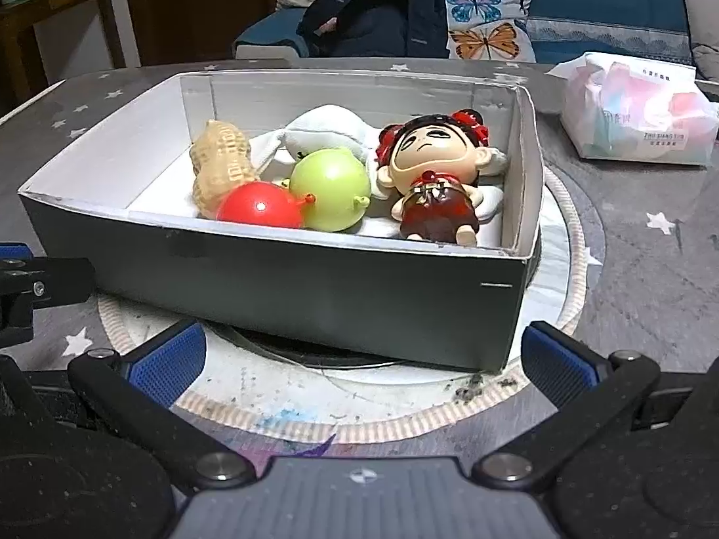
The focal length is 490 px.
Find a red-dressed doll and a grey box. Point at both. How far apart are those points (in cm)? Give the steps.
Red-dressed doll: at (433, 159), depth: about 27.3 cm
Grey box: at (437, 303), depth: about 19.4 cm
Difference in the image plane: about 6.7 cm
Depth difference = 27.3 - 19.4 = 7.9 cm
Straight-line distance = sqrt(difference in the image plane^2 + depth difference^2) = sqrt(6.7^2 + 7.9^2) = 10.4 cm
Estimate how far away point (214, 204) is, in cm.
29.3
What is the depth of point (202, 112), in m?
0.40
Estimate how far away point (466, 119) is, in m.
0.30
